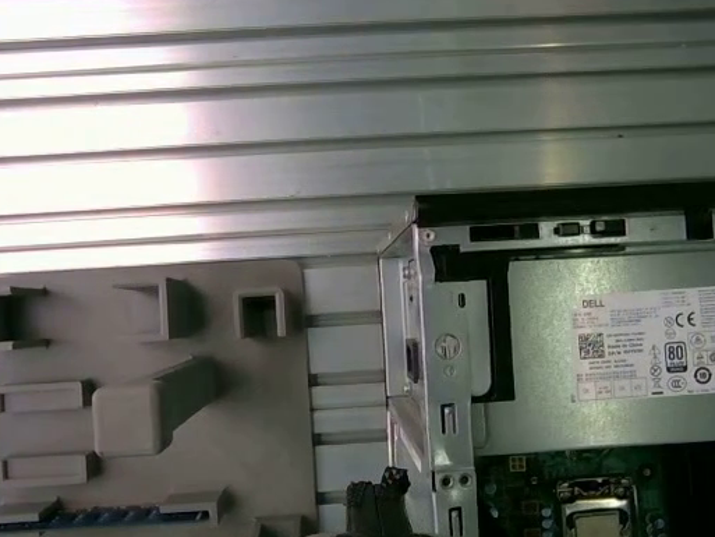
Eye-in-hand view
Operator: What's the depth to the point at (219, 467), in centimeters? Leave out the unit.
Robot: 35.5
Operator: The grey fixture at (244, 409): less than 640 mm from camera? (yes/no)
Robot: Yes.
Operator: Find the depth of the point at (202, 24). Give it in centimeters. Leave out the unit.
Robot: 38.1
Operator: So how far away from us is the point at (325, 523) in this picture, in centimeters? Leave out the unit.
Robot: 35.9
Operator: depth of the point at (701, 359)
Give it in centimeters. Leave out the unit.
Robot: 22.2
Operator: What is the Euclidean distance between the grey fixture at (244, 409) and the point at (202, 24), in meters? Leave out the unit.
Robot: 0.263
